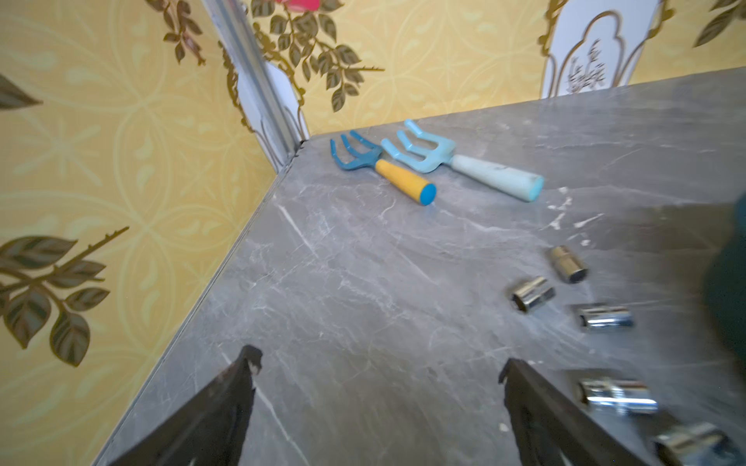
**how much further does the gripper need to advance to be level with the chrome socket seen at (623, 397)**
0.9 in.

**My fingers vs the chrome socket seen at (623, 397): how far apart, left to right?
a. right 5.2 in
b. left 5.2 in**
a

